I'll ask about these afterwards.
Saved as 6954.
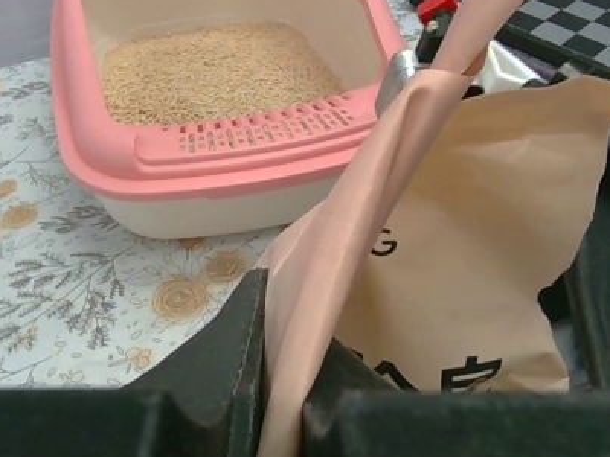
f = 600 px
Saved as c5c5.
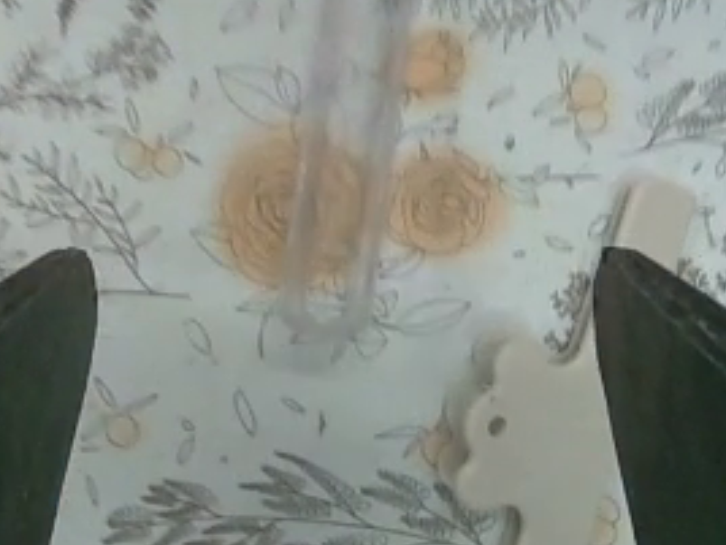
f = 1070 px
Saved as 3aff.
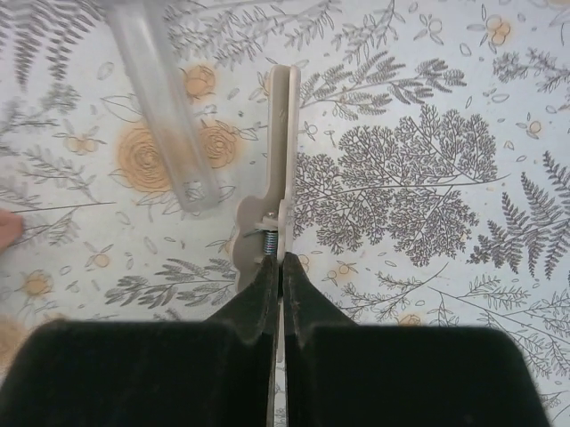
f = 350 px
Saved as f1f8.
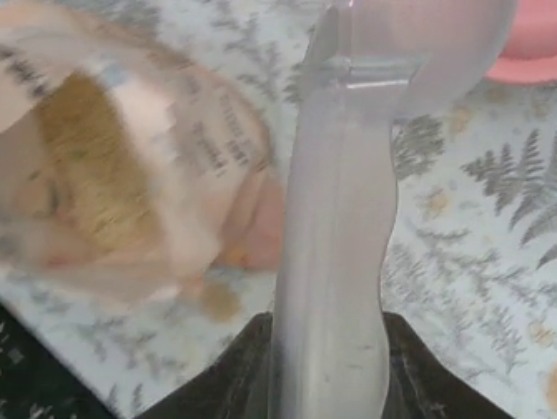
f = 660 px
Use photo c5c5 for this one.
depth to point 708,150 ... 29.5 cm
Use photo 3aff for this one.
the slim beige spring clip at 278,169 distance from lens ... 15.1 cm
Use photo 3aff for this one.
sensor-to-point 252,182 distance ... 22.7 cm
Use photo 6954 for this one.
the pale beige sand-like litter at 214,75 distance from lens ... 57.5 cm
